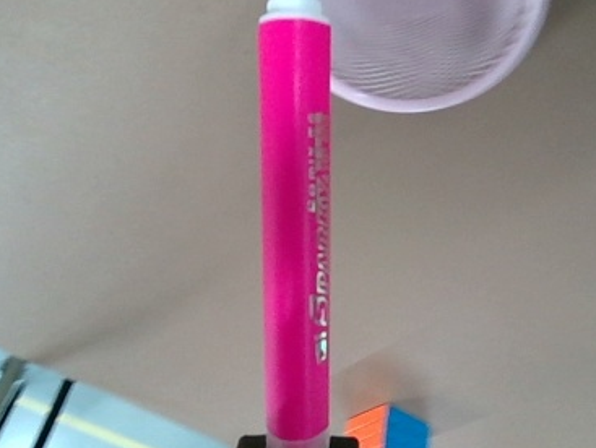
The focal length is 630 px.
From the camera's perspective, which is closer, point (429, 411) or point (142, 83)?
point (142, 83)

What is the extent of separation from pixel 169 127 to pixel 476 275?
0.23 metres

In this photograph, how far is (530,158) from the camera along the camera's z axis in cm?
36.0

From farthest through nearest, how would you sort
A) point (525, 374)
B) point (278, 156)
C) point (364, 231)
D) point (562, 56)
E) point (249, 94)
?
point (525, 374), point (364, 231), point (249, 94), point (562, 56), point (278, 156)

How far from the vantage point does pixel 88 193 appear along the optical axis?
0.44 metres

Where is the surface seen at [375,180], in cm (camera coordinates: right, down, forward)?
(4.9, -2.7, 39.3)

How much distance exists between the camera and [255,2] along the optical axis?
1.040 feet

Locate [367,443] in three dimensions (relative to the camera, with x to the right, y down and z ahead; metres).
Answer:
(0.068, 0.212, 0.599)

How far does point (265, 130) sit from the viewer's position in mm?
123

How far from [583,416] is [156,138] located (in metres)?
0.46

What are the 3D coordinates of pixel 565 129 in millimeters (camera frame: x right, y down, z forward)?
(149, -53, 342)

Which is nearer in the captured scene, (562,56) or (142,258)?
(562,56)

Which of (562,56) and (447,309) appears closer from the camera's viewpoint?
(562,56)

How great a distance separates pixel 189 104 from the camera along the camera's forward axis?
373 millimetres

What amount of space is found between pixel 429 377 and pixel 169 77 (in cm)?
35.1

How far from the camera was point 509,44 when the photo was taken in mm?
218

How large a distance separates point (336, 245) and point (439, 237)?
0.236 ft

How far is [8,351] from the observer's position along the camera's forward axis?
0.64m

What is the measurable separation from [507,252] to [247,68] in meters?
0.21

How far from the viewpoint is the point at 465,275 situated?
0.45m

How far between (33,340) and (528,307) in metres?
0.45

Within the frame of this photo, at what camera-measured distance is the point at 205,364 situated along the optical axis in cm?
60.0

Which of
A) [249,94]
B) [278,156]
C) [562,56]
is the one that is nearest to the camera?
[278,156]
